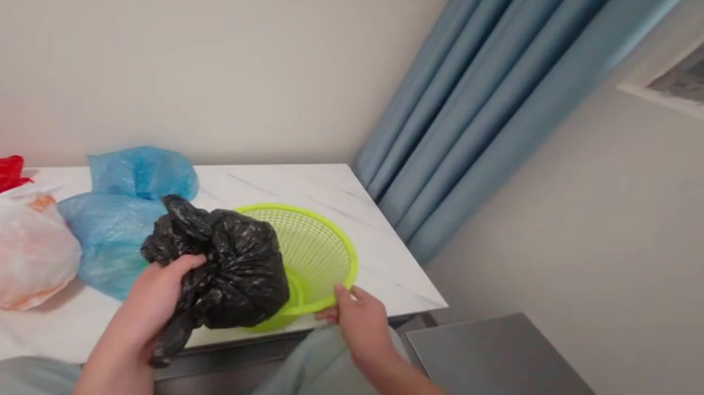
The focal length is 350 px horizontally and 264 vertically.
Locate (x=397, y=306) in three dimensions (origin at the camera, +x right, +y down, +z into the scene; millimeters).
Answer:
(83, 298, 836)

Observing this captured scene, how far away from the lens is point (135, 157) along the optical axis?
77.1 cm

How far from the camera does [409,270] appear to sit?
913 mm

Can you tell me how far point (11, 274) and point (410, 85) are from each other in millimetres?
914

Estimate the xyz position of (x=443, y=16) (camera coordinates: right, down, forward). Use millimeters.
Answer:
(190, -505, 729)

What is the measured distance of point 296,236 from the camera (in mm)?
703

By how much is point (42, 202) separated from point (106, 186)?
0.19 metres

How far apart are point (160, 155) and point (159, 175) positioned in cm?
9.6

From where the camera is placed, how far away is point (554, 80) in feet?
1.96

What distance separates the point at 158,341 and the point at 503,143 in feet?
2.23

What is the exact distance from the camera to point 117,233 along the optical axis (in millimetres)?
582

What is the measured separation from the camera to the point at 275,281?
0.38 meters

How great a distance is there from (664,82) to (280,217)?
0.72m

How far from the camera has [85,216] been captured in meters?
0.58

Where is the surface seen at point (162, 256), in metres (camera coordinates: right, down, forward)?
(-0.193, 0.079, 0.339)

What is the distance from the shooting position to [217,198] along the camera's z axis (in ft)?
2.88

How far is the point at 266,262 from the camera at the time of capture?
14.66 inches

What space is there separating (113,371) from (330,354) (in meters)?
0.40
